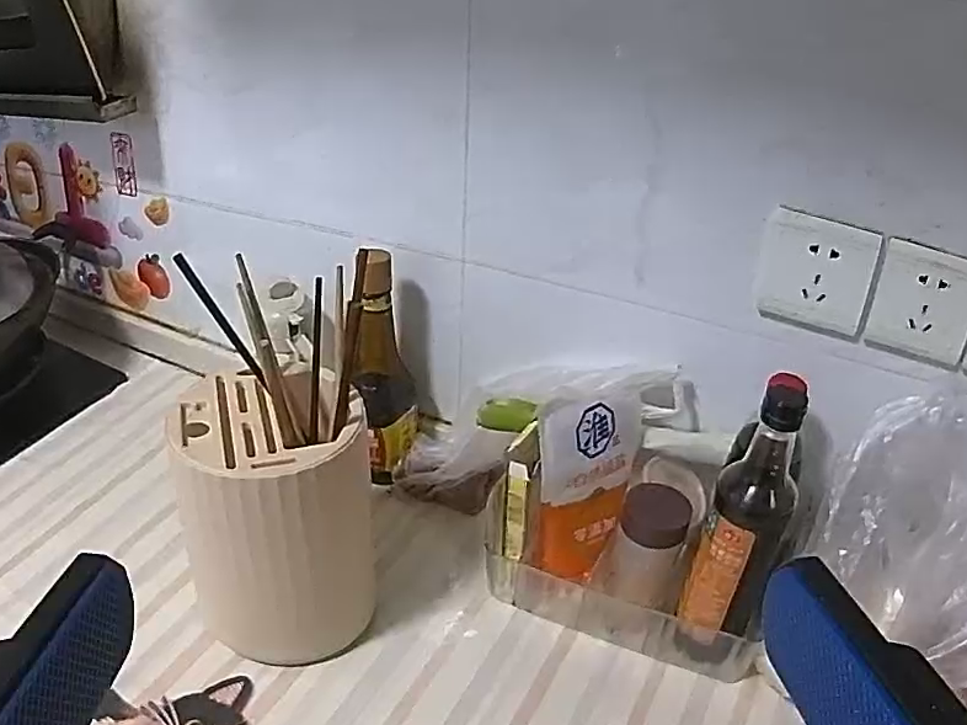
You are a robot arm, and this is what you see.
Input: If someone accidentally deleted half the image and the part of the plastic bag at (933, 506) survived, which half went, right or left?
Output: Left.
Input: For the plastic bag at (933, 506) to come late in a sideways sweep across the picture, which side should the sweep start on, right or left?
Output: Left.
